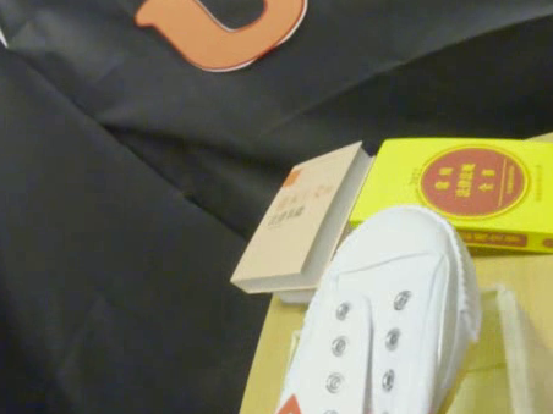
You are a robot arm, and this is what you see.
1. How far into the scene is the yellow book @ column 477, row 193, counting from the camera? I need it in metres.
It's roughly 0.408 metres from the lens.
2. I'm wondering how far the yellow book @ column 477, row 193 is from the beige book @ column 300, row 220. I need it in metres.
0.247 metres
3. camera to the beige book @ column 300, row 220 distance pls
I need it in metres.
Approximately 0.558 metres.
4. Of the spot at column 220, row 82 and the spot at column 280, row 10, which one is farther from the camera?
The spot at column 220, row 82 lies farther out.
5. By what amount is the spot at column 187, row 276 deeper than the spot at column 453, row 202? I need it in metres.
Roughly 0.508 metres farther from the camera.
